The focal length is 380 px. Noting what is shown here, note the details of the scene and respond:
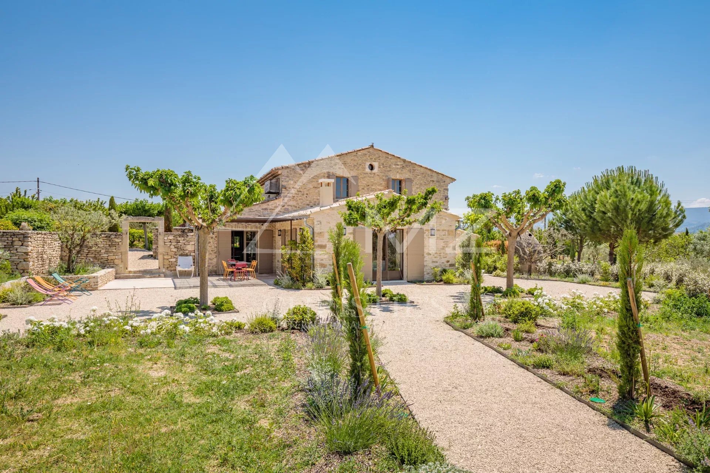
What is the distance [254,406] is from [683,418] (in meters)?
4.47

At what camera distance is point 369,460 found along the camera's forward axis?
329 centimetres

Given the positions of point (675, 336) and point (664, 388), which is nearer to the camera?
point (664, 388)

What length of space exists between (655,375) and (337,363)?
14.3ft

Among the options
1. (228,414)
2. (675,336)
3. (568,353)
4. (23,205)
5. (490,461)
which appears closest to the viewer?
(490,461)

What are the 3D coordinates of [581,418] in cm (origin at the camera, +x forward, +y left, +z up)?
(412, -243, -196)

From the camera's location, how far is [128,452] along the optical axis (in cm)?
326

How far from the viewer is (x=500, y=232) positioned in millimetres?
15906

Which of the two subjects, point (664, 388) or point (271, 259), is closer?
point (664, 388)

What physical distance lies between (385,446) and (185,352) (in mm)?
4019

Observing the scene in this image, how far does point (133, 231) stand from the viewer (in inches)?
1300

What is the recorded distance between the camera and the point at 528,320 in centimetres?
839

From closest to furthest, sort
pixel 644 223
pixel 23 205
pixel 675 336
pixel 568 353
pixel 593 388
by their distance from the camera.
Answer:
pixel 593 388 → pixel 568 353 → pixel 675 336 → pixel 644 223 → pixel 23 205

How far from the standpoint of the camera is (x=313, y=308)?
10.4 meters

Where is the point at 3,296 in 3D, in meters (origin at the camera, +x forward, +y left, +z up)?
(10.20, 9.32, -1.58)

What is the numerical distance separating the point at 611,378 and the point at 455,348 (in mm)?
2344

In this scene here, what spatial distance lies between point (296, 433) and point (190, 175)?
7446 millimetres

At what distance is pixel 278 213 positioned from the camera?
59.9 ft

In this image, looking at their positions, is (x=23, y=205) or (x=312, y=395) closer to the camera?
(x=312, y=395)

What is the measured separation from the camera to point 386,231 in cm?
1195

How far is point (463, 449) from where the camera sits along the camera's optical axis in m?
3.50

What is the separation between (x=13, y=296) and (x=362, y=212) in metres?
9.56

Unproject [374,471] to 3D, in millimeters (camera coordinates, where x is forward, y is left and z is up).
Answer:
(3111, -154, -1901)
